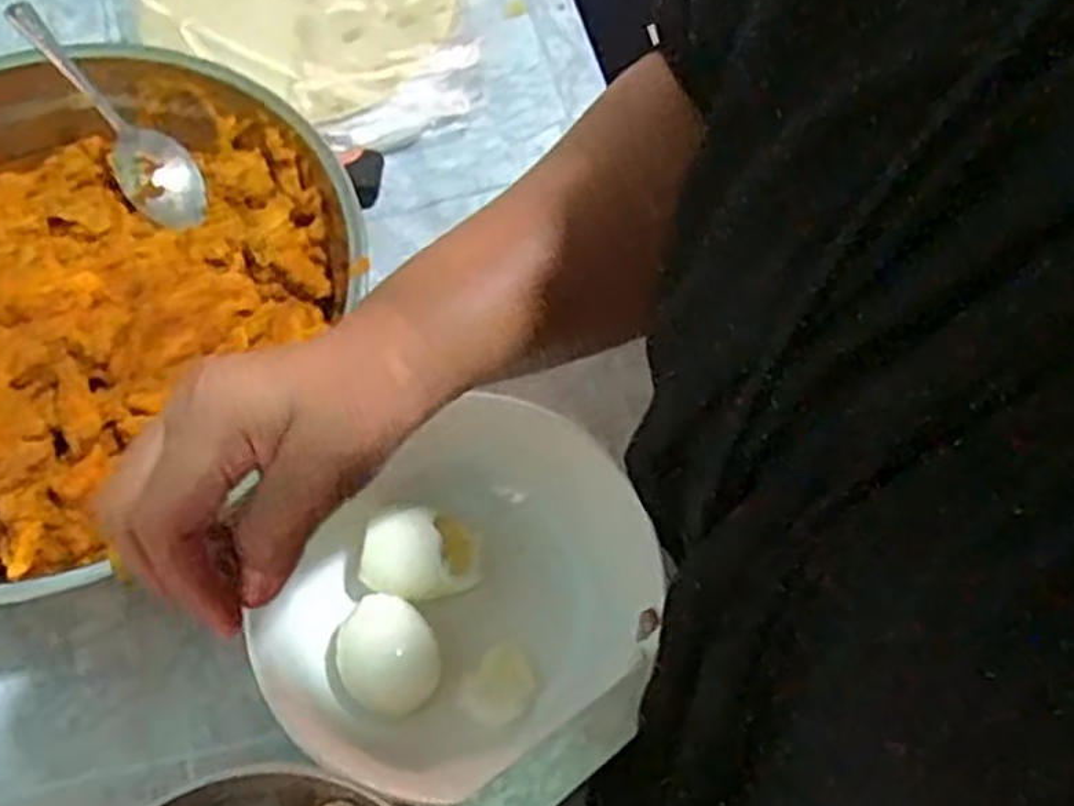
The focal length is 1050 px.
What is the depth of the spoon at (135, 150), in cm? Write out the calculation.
Edges: (26, 1), (195, 224)
Actual size parallel to the image plane ≈ 14.3 cm
Size in pixels = √((195 - 26)² + (224 - 1)²) = 280 px
Distance = focal length · actual size / size in pixels = 1050 · 14.3 / 280 = 53.6 cm
